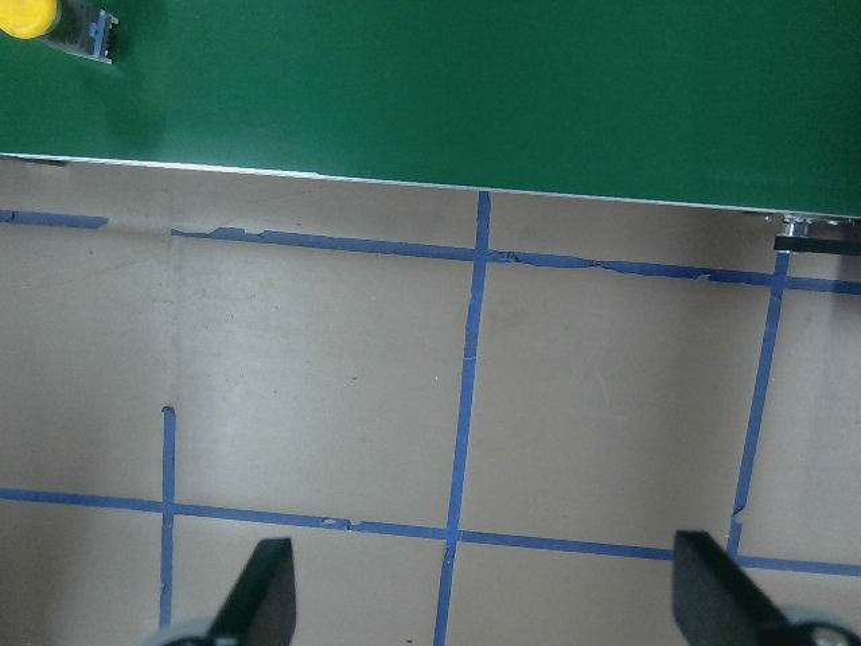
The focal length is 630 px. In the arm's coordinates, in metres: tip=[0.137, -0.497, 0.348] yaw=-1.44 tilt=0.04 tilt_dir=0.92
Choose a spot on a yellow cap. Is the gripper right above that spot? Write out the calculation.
Yellow cap: pixel (22, 26)
Where the gripper would land: (461, 357)
Error right in the image: about -0.244 m
Error up in the image: about 0.213 m
Image right, in the arm's axes = (cos(yaw), sin(yaw)) = (cos(-1.44), sin(-1.44)) = (0.130, -0.991)
Image up, in the arm's axes = (-sin(yaw), cos(yaw)) = (0.991, 0.130)
Move = error right * image right + error up * image up = -0.244 * (0.130, -0.991) + 0.213 * (0.991, 0.130) = (0.179, 0.269) m
Target = tip + move = (0.137, -0.497) + (0.179, 0.269) = (0.316, -0.228) m
Length of the move = sqrt(0.179^2 + 0.269^2) = 0.323 m
Lined up (within 0.02 m)? 0.323 >= 0.02, so no
